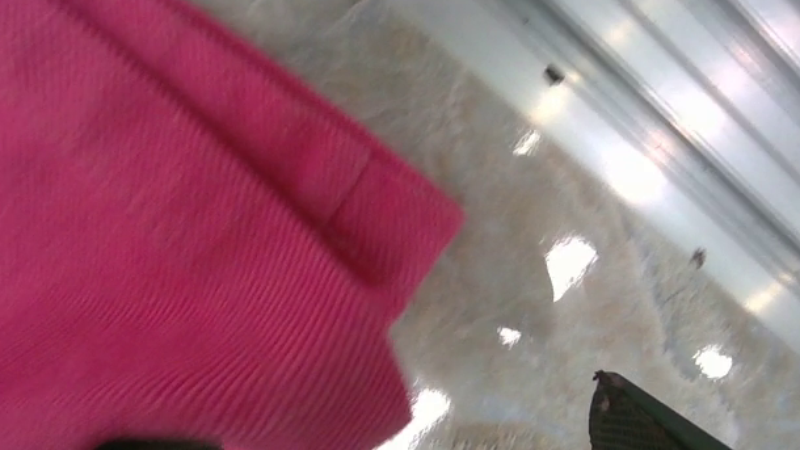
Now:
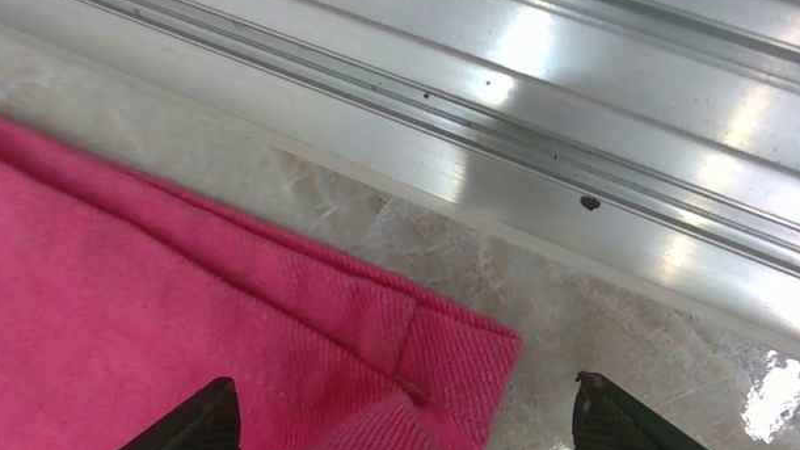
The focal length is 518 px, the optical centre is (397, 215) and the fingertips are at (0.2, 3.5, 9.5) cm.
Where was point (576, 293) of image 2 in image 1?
[532, 157]
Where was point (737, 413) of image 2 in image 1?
[622, 296]
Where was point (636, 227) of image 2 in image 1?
[591, 116]
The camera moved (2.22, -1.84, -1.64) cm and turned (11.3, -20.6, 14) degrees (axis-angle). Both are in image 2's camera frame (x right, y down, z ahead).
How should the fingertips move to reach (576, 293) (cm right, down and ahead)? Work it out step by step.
Match in image 1: (532, 157)
Lens distortion: small
Corrected for the turn = (532, 157) rotated by (-11.3, 20.6, -14) degrees = (749, 197)
Disparity in x = 749 - 576 = 173 px
Pixels from centre = 749 - 397 = 352 px
Depth = (focal length * move right - pixels from centre * move ahead) / disparity = (518 * 2.22 - 352 * (-1.64)) / 173 = (1149.96 - (-577.28)) / 173 = 1727.24 / 173 = 10.0 cm
Right of the camera = (x - centre x) * depth / focal length = (576 - 397) * 10.0 / 518 = 3.5 cm
Down from the camera = (y - centre y) * depth / focal length = (293 - 215) * 10.0 / 518 = 1.5 cm
From the fingertips = (right, down, depth) - fingertips = (3.5, 1.5, 10.0) - (0.2, 3.5, 9.5) = (3.3, -2.0, 0.5) cm
Between the fingers? maybe
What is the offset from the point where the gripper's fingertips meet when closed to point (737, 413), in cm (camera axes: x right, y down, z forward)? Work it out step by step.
Match in image 1: (622, 296)
Lens distortion: small
Corrected for the turn = (622, 296) rotated by (-11.3, 20.6, -14) degrees = (953, 340)
Disparity in x = 953 - 737 = 216 px
Pixels from centre = 953 - 397 = 556 px
Depth = (focal length * move right - pixels from centre * move ahead) / disparity = (518 * 2.22 - 556 * (-1.64)) / 216 = (1149.96 - (-911.84)) / 216 = 2061.8 / 216 = 9.5 cm
Right of the camera = (x - centre x) * depth / focal length = (737 - 397) * 9.5 / 518 = 6.2 cm
Down from the camera = (y - centre y) * depth / focal length = (413 - 215) * 9.5 / 518 = 3.6 cm
From the fingertips = (right, down, depth) - fingertips = (6.2, 3.6, 9.5) - (0.2, 3.5, 9.5) = (6.0, 0.1, 0.0) cm
Between the fingers? no
